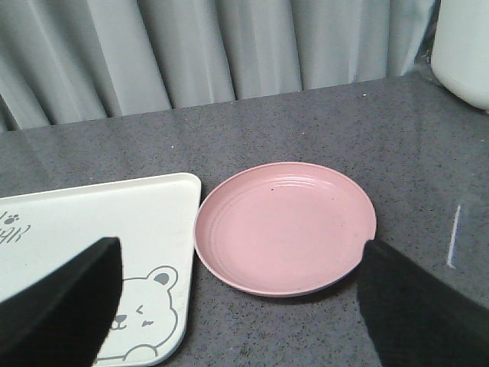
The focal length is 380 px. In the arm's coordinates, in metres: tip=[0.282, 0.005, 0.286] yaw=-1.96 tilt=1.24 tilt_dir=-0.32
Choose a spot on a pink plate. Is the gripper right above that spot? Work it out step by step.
Pink plate: at (284, 228)
Where the gripper would land: below the picture
Error right in the picture ≈ 0.008 m
Error up in the picture ≈ 0.217 m
Picture right, in the arm's axes = (cos(yaw), sin(yaw)) = (cos(-1.96), sin(-1.96)) = (-0.379, -0.925)
Picture up, in the arm's axes = (-sin(yaw), cos(yaw)) = (0.925, -0.379)
Move = error right × picture right + error up × picture up = 0.008 × (-0.379, -0.925) + 0.217 × (0.925, -0.379) = (0.198, -0.090) m
Goal = tip + move = (0.282, 0.005) + (0.198, -0.090) = (0.480, -0.085) m
Length of the move = √(0.198² + (-0.090)²) = 0.217 m
Lined up (within 0.02 m)? 0.217 ≥ 0.02, so no
